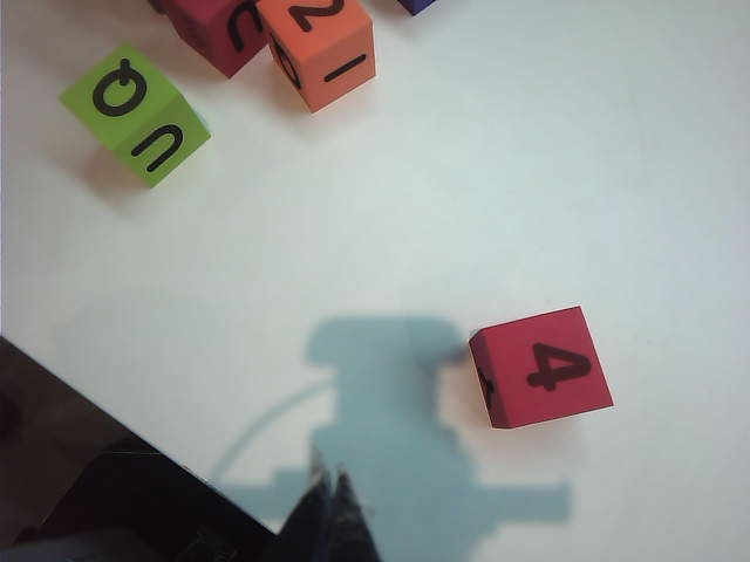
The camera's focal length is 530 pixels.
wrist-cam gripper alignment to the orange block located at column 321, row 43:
left 31 millimetres, up 37 millimetres
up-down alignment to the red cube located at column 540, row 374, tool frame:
down 92 millimetres
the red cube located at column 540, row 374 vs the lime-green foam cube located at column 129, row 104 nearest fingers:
the red cube
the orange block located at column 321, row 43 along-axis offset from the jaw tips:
268 millimetres
